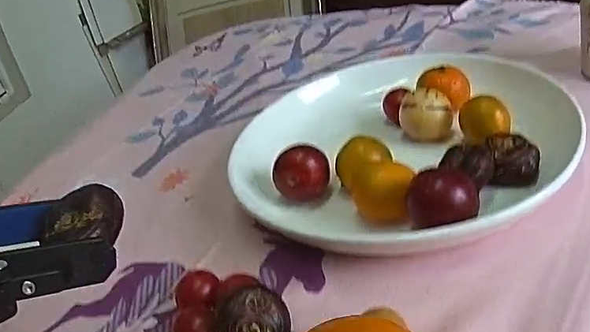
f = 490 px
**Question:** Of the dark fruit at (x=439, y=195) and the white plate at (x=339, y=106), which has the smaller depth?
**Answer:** dark fruit

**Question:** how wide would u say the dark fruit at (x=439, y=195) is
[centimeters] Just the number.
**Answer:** 3.9

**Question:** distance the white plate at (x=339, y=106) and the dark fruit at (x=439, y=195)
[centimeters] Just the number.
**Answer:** 20.2

